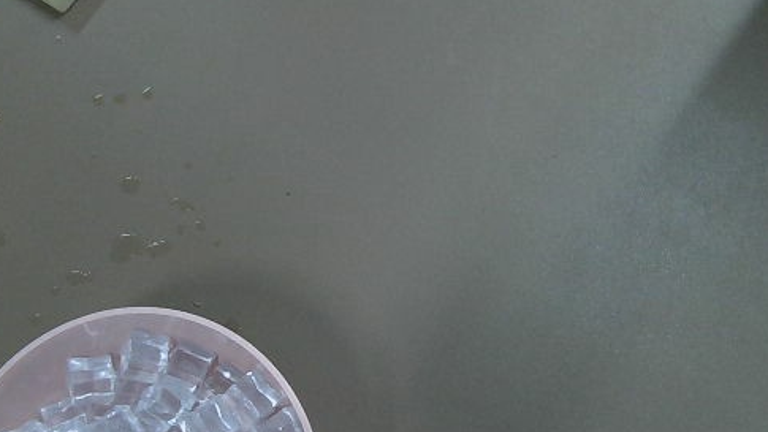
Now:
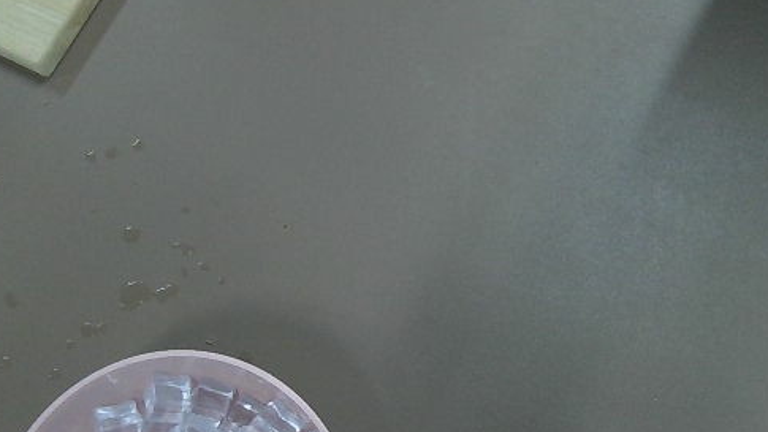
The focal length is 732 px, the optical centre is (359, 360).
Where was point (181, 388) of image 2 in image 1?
[159, 348]
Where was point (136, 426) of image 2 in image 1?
[110, 381]
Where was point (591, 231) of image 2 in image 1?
[603, 234]
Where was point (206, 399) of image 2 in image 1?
[184, 362]
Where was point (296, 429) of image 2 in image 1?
[273, 403]
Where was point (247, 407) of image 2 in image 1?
[226, 375]
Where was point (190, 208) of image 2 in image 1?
[193, 164]
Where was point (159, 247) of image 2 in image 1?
[156, 201]
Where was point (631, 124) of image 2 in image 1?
[657, 126]
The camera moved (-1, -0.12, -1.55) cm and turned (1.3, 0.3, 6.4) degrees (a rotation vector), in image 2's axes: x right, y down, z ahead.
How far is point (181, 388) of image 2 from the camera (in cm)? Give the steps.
In image 1: (159, 348)
Lens distortion: small
With the camera's turn undone = (159, 348) rotated by (-1.3, -0.3, -6.4) degrees = (156, 387)
Shift in x = 156 - 181 = -25 px
Pixels from centre = 156 - 359 = -203 px
Depth = (focal length * move right - pixels from centre * move ahead) / shift = (732 * (-1) - (-203) * (-1.55)) / (-25) = (-732 - 314.65) / (-25) = -1046.65 / (-25) = 41.9 cm
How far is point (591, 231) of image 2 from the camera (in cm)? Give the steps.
In image 1: (603, 234)
Lens distortion: small
With the camera's turn undone = (603, 234) rotated by (-1.3, -0.3, -6.4) degrees = (583, 225)
Shift in x = 583 - 591 = -8 px, too small to triangulate
Depth: about 46.8 cm
